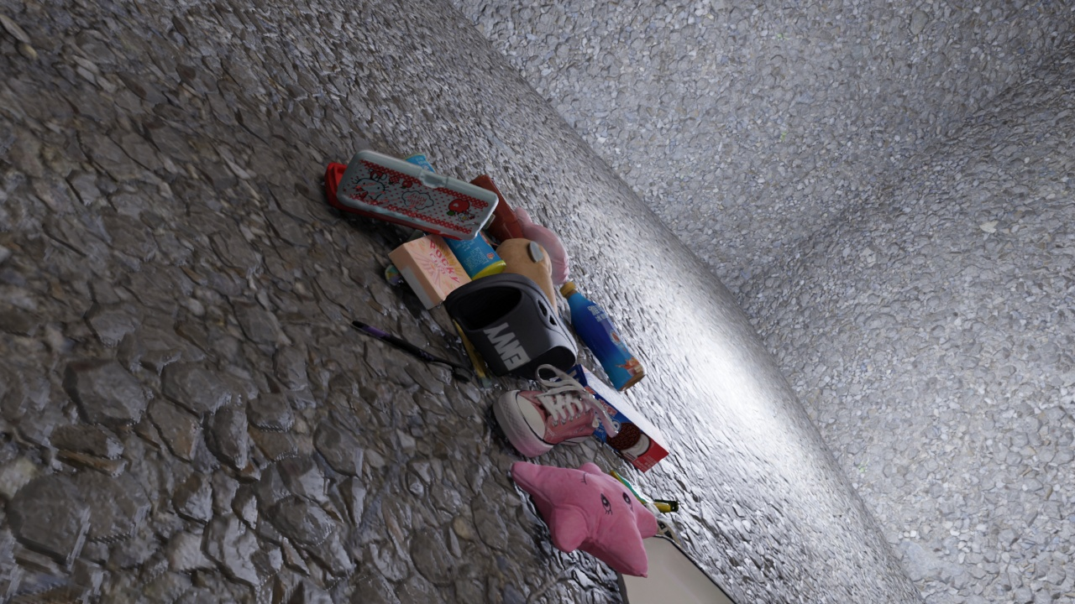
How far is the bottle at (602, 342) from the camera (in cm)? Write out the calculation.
Edge pixels: (564, 283), (633, 385)
Physical span: about 22.0 cm
Span in the image = sqrt((633 - 564)^2 + (385 - 283)^2) = 123 px
Focal length: about 770 px
Depth = focal length * physical span / span in the image = 770 * 22.0 / 123 = 137.7 cm
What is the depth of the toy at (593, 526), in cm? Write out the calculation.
Edge pixels: (510, 471), (658, 528)
Physical span: about 18.0 cm
Span in the image = sqrt((658 - 510)^2 + (528 - 471)^2) = 159 px
Depth = focal length * physical span / span in the image = 770 * 18.0 / 159 = 87.2 cm
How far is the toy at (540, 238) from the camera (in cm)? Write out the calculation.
Edge pixels: (518, 206), (565, 282)
Physical span: about 16.3 cm
Span in the image = sqrt((565 - 518)^2 + (282 - 206)^2) = 89 px
Depth = focal length * physical span / span in the image = 770 * 16.3 / 89 = 141.0 cm
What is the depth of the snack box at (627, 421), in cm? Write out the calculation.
Edge pixels: (570, 371), (661, 460)
Physical span: about 19.1 cm
Span in the image = sqrt((661 - 570)^2 + (460 - 371)^2) = 127 px
Depth = focal length * physical span / span in the image = 770 * 19.1 / 127 = 115.8 cm
